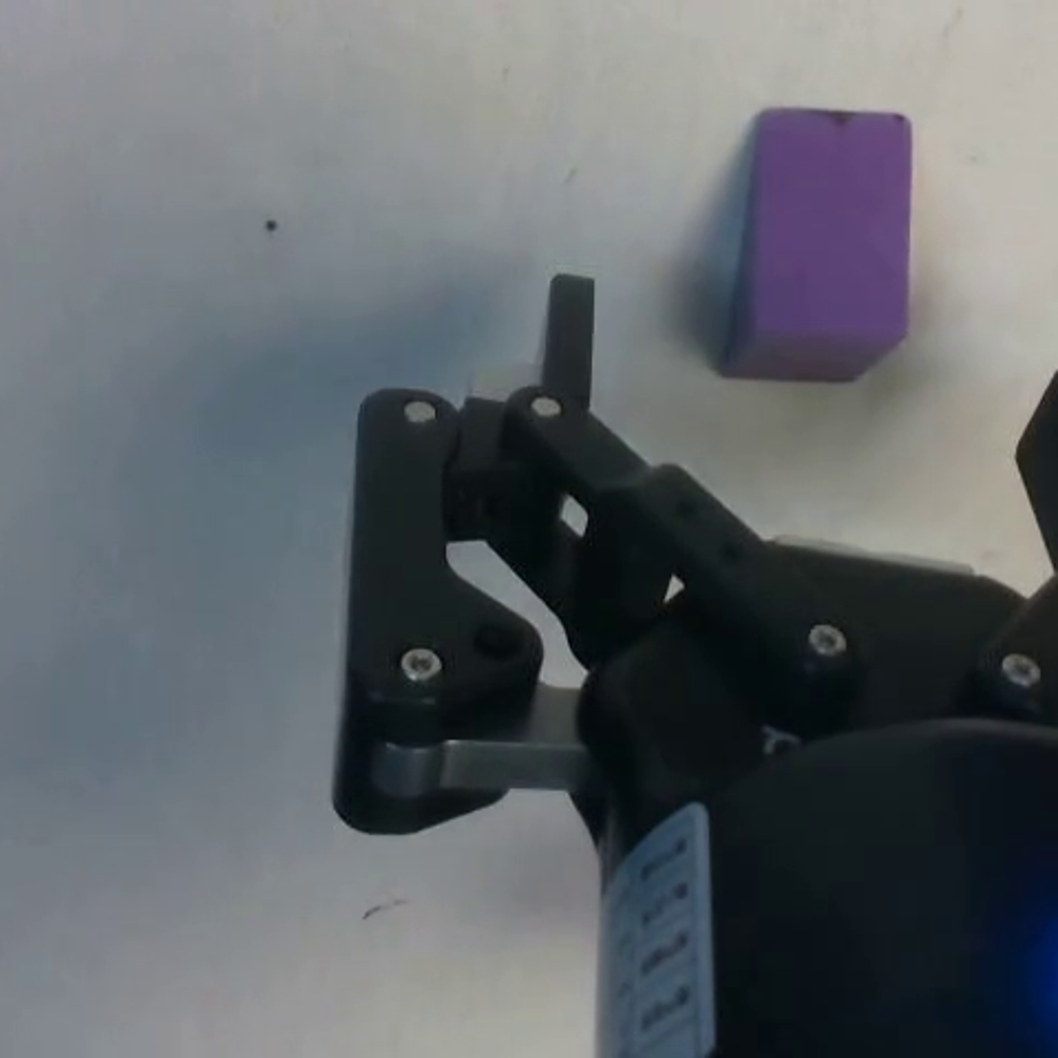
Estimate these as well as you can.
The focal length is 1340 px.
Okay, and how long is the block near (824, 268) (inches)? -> 2.1 inches
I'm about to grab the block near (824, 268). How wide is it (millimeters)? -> 30 millimeters
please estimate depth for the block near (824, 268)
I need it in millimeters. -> 246 millimeters
